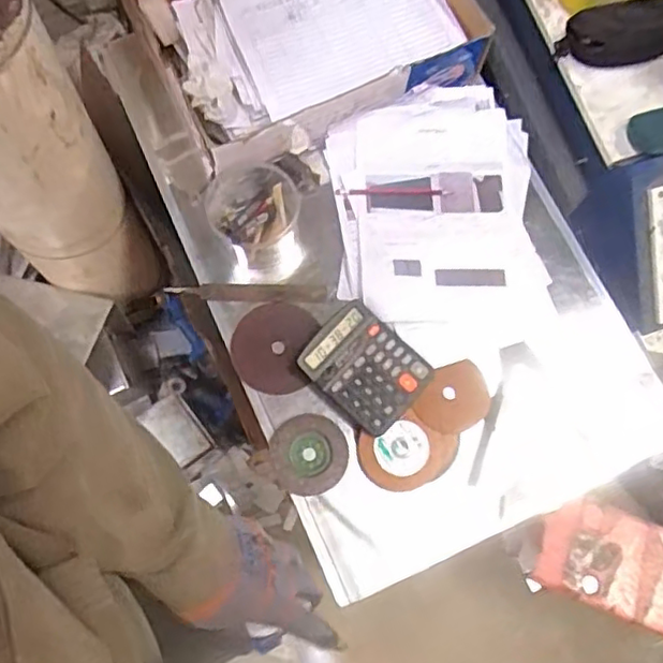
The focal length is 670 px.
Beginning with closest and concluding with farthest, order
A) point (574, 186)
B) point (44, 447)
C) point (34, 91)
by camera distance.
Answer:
point (44, 447) < point (34, 91) < point (574, 186)

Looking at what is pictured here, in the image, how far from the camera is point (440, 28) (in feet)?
2.911

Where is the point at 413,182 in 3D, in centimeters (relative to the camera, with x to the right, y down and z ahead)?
(11.1, -20.1, 91.1)

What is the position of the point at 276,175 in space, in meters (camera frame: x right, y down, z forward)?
(-0.072, -0.203, 0.875)

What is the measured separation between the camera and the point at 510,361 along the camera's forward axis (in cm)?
86.3

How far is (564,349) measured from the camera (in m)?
0.874

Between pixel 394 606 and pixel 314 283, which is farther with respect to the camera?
pixel 394 606

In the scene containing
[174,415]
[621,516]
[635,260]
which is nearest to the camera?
[635,260]

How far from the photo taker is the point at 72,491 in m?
0.416

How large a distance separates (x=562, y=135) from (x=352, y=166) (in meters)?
0.306

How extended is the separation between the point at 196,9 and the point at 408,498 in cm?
70.5

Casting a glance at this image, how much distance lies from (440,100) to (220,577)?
2.246 feet

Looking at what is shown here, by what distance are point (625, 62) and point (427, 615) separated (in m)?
1.052

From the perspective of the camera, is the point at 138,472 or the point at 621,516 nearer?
the point at 138,472

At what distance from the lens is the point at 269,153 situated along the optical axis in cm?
86.3

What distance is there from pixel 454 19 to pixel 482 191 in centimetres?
22.8

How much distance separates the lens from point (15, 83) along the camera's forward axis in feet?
2.438

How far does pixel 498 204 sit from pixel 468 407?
0.279 meters

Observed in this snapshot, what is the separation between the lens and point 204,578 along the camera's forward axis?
0.530 meters

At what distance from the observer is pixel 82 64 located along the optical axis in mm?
1290

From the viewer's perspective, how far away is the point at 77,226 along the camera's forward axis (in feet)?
3.297

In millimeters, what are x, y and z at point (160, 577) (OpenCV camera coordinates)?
(-129, 186, 508)

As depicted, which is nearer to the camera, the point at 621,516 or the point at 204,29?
the point at 204,29
